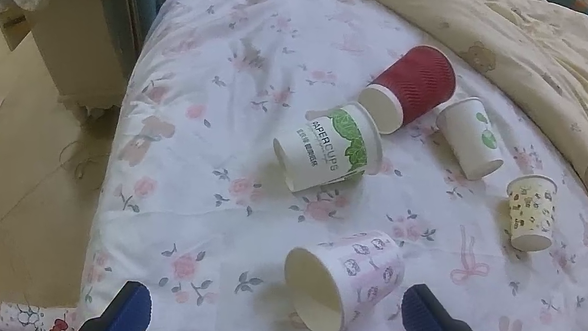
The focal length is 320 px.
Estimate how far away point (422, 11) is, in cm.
47.6
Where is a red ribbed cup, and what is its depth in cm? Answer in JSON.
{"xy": [413, 86], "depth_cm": 32.7}
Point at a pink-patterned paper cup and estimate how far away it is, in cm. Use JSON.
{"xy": [346, 284], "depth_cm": 19.0}
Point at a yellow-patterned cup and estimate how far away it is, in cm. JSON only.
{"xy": [530, 212], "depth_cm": 26.5}
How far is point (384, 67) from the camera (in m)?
0.421
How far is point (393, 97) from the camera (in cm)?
31.2
